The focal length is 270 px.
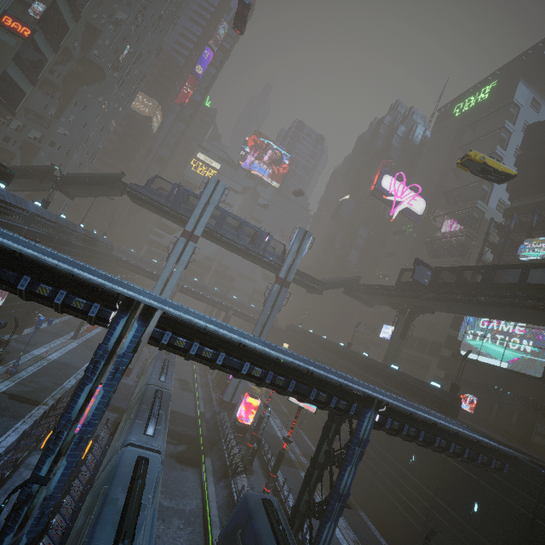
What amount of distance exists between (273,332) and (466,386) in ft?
131

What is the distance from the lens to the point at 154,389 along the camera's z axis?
21734 millimetres

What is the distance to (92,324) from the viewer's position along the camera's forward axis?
1176 centimetres

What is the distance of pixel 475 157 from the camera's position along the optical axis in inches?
866

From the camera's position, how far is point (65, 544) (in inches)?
515

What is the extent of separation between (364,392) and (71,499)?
54.6 feet

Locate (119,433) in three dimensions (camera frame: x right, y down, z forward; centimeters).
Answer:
(-1046, 1105, 1866)

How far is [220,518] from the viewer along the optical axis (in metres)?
19.6

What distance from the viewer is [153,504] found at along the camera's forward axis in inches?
730

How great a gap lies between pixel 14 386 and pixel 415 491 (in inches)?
1371

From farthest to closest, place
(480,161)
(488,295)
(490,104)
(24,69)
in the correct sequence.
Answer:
(490,104), (24,69), (488,295), (480,161)

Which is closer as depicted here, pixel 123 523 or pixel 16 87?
pixel 123 523

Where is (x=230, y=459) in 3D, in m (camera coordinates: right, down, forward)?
(-3.91, 17.35, 25.30)

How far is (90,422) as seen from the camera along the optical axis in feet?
37.2

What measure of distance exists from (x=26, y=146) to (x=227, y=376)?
182 ft

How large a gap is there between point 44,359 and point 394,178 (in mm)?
66227

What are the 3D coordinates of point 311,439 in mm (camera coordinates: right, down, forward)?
(5505, 23776, 38719)

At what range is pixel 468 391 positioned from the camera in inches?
1313

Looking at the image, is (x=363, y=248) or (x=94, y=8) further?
(x=363, y=248)

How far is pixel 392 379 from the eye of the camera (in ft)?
104

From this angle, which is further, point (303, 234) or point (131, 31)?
point (131, 31)

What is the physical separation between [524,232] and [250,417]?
4524 cm

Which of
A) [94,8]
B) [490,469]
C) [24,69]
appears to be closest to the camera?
[490,469]
